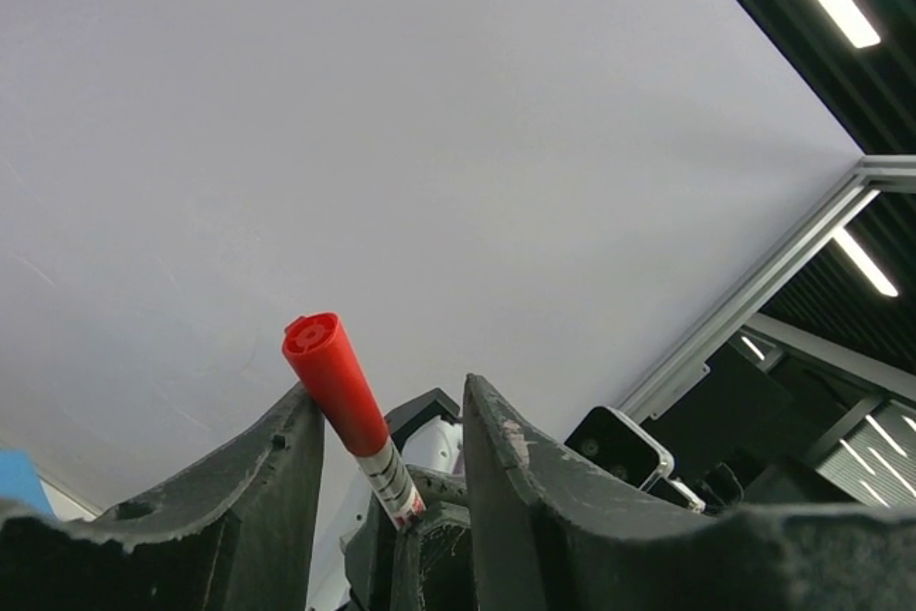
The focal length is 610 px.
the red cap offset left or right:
1.3 cm to the left
